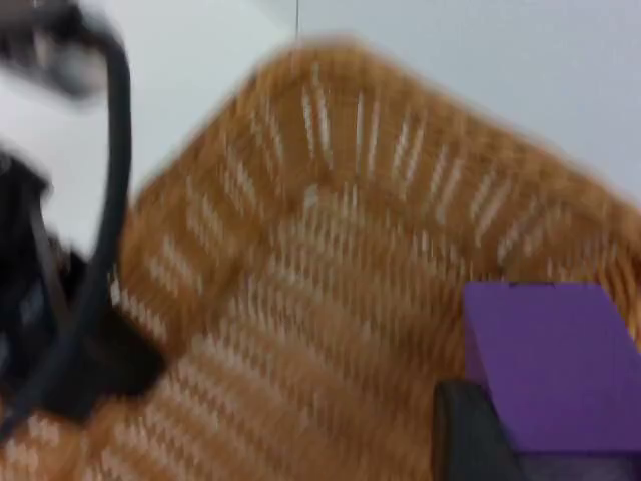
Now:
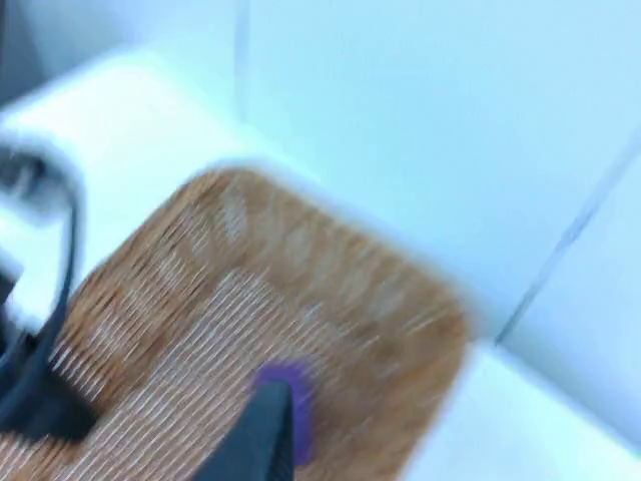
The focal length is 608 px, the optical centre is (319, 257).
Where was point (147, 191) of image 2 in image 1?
[199, 92]
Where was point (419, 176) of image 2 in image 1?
[526, 77]
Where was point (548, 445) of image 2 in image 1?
out of view
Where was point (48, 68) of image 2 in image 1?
out of view
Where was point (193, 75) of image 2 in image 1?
out of view
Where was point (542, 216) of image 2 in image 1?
out of view
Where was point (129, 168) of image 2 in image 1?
[179, 65]
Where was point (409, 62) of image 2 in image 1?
out of view
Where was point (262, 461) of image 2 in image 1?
on the gripper
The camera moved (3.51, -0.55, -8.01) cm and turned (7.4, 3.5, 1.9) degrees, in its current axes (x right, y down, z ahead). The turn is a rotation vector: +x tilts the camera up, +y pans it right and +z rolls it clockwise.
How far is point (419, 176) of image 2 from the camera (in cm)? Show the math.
In image 1: (526, 77)
Lens distortion: small
Corrected for the turn = (526, 77) rotated by (-7.4, -3.5, -1.9) degrees = (475, 156)
Shift in x = 475 − 419 = 56 px
Pixels from centre = 475 − 319 = 156 px
Depth = (focal length × move right − pixels from centre × move ahead) ÷ shift = (608 × 3.51 − 156 × (-8.01)) ÷ 56 = (2134.08 − (-1249.56)) ÷ 56 = 3383.64 ÷ 56 = 60.4 cm
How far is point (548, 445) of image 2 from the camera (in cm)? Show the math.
In image 1: out of view, so can't triangulate
Estimated depth ≈ 58.0 cm
